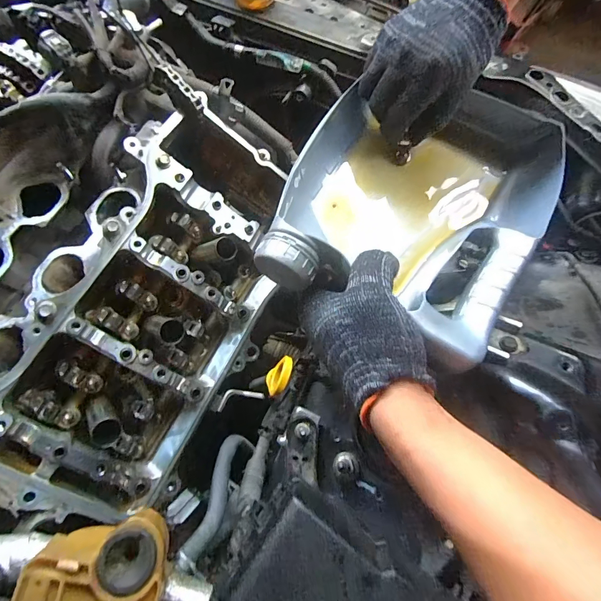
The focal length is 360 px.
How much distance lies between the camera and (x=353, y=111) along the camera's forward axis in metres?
0.374

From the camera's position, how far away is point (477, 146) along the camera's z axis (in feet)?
1.342

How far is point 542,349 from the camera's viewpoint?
1.073 feet

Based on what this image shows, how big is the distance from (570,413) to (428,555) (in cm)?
14.6

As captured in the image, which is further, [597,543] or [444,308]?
[444,308]

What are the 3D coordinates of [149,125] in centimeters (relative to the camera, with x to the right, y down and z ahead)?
(-17.9, -20.9, 40.1)

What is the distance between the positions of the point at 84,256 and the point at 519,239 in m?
0.470

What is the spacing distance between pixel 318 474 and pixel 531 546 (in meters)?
0.156

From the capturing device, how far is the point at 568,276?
1.651ft

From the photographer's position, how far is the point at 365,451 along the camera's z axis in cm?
33.1

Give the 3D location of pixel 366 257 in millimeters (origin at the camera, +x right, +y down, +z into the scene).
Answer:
(46, -32, 260)

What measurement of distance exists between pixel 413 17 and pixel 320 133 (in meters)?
0.127

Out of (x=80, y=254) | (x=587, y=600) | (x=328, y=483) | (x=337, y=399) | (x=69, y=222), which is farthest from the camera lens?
(x=69, y=222)

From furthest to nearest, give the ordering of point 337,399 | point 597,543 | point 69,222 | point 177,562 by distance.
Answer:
point 69,222 > point 337,399 > point 177,562 > point 597,543

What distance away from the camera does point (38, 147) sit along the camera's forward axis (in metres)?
0.440

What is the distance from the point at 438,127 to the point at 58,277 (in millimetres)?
473

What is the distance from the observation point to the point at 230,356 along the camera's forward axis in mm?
442

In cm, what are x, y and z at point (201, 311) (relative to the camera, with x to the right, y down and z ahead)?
(-13.8, 1.3, 49.3)

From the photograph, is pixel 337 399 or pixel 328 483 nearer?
pixel 328 483

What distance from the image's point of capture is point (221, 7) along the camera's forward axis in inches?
22.03

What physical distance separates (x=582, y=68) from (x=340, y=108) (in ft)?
6.954

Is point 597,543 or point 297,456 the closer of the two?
point 597,543

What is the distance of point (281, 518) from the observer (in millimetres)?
207
